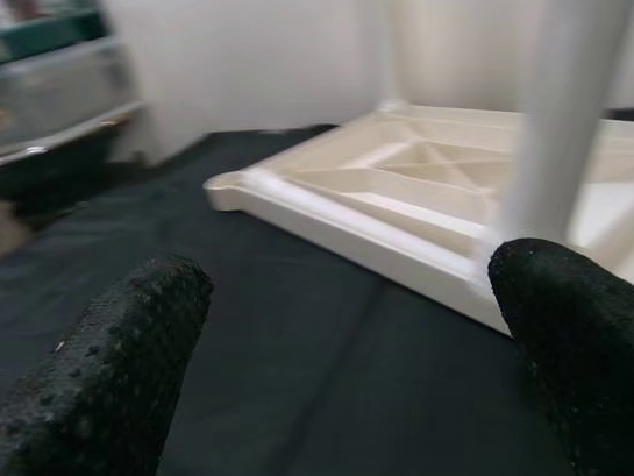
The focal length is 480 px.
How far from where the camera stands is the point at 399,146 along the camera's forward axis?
2.222 ft

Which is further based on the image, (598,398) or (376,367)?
(376,367)

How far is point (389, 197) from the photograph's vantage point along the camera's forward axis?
54.1 centimetres

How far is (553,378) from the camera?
7.9 centimetres

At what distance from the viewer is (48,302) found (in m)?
0.51

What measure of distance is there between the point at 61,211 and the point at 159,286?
2.951 feet

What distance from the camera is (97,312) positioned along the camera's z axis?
7.2cm

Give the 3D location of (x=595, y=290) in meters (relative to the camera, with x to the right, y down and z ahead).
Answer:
(0.044, 0.008, 0.074)

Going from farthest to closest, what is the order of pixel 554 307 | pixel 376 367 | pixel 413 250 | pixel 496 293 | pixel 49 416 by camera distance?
pixel 413 250
pixel 376 367
pixel 496 293
pixel 554 307
pixel 49 416

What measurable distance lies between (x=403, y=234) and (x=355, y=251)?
0.05 m

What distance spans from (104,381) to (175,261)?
0.04m

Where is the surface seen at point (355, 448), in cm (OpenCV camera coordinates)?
(2.2, 12.3, 27.8)

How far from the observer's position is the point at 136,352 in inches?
2.76

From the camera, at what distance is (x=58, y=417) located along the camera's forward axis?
0.184 ft

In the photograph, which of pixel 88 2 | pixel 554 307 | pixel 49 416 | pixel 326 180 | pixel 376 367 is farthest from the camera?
pixel 88 2

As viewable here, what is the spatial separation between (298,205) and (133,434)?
18.13 inches

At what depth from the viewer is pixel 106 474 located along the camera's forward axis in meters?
0.06

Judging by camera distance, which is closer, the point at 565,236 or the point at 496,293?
the point at 496,293

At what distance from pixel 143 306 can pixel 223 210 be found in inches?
21.96

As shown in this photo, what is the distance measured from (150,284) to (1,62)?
0.94m

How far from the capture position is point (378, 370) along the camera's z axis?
32.7 cm

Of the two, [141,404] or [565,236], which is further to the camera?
[565,236]

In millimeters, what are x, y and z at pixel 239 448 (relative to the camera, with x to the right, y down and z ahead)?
(-48, 131, 295)
